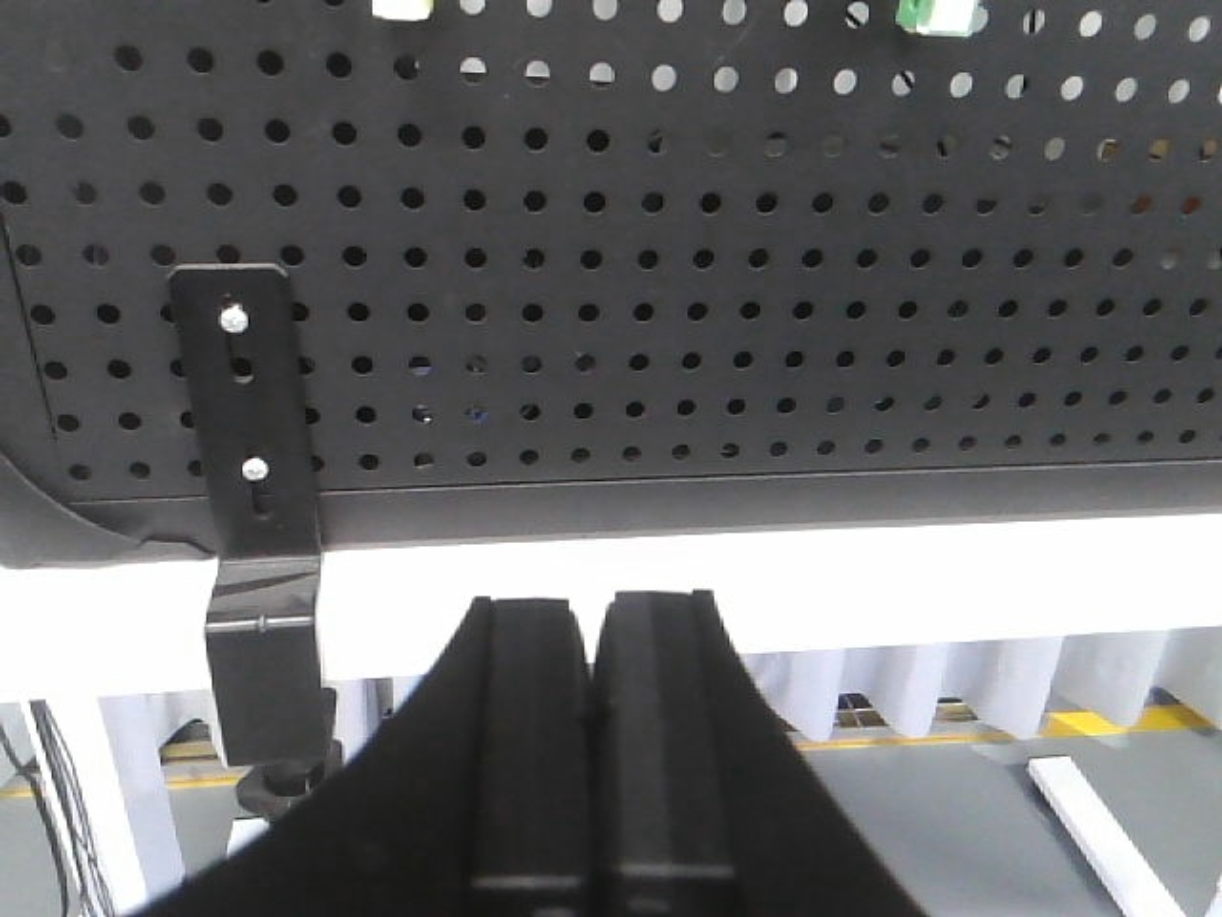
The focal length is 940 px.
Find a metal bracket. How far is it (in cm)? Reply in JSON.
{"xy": [231, 310], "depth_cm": 25.0}
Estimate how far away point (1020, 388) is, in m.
0.302
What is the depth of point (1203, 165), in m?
0.278
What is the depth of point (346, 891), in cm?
6.2
